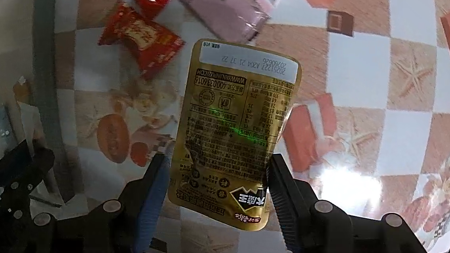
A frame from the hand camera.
If you measured straight from the gold bar wrapper at (240, 91) to the red packet at (150, 43) with a ruler, what would you get? [m] 0.124 m.
Let me know whether the gold bar wrapper at (240, 91) exceeds 0.028 m in width. Write 1 for yes and 0 for no. 1
Need the closer of the gold bar wrapper at (240, 91) and the red packet at (150, 43) to the camera. The gold bar wrapper.
